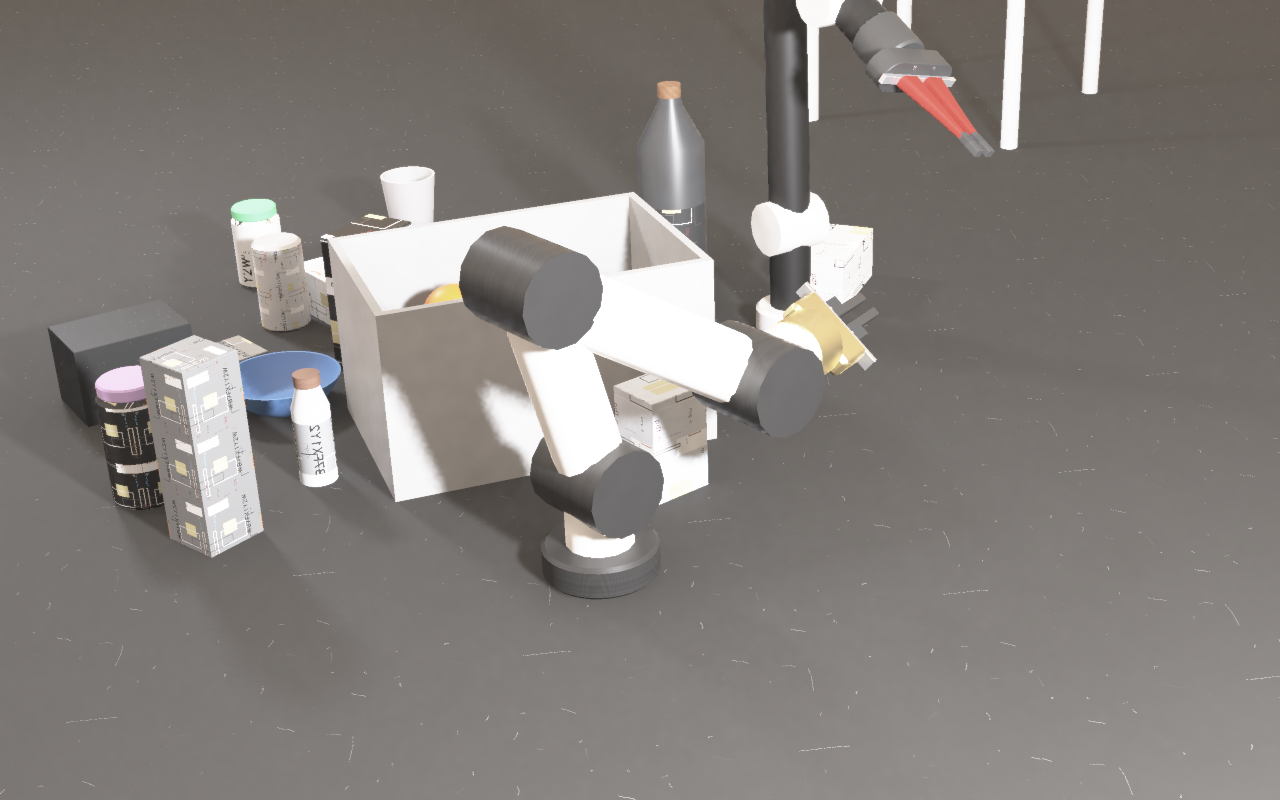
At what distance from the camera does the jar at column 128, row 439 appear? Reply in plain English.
1.91 m.
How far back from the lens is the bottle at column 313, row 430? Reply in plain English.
I'd say 1.96 m.
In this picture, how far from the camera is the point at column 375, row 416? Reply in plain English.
1.98 m, roughly.
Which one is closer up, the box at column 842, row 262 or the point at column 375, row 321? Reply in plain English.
The point at column 375, row 321.
